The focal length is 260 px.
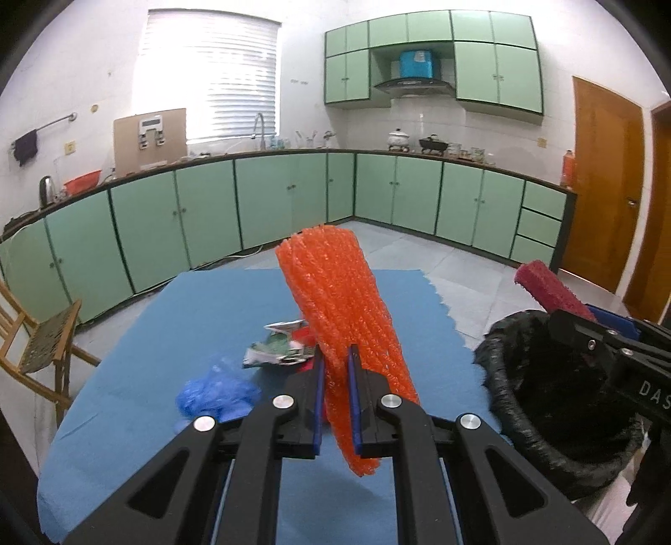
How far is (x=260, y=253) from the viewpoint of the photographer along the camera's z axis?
70.88 inches

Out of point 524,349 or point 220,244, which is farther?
point 220,244

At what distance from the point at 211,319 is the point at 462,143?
8.126 feet

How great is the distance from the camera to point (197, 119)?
143.5 centimetres

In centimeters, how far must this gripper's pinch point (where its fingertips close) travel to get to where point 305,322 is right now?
18.4

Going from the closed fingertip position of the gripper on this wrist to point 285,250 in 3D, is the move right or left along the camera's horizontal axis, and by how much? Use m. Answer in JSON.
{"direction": "left", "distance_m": 0.022}

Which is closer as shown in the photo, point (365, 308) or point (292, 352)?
point (365, 308)

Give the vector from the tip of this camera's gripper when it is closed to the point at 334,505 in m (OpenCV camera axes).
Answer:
(-0.001, 0.143, 0.023)

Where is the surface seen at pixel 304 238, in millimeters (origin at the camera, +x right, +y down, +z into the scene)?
(-14, -22, 115)

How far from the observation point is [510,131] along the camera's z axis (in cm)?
155.9

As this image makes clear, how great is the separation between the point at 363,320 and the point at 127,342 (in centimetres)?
39.2

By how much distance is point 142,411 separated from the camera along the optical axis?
20.8cm

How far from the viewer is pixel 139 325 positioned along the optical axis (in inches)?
13.36

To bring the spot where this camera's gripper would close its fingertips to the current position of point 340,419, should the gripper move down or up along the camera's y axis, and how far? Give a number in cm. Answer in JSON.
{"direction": "down", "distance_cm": 2.7}

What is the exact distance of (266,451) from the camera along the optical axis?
5.3 centimetres

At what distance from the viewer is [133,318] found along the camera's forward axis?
3.576 ft

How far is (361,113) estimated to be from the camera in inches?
95.11

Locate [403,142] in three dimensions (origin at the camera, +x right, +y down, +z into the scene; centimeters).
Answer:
(62.7, -133.7, 205.8)

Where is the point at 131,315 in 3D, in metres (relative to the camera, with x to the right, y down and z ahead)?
(-1.155, 0.163, 1.110)

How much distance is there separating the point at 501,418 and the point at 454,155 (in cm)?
209.9

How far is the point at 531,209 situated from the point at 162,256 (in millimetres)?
2467

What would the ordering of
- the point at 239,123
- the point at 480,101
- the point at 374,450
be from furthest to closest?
the point at 239,123, the point at 480,101, the point at 374,450

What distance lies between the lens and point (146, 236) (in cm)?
114.1

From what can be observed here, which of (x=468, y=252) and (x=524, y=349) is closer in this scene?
(x=524, y=349)

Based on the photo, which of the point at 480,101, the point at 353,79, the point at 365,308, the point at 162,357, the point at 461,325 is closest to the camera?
the point at 365,308

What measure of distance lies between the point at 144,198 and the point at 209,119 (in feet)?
3.082

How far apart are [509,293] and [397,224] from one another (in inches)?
47.39
